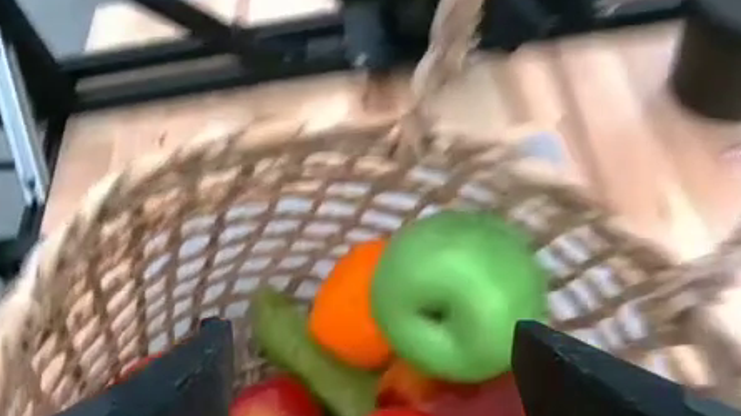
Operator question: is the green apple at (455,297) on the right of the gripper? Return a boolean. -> True
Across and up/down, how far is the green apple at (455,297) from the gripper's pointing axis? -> Right 1.6 inches, then down 1.7 inches
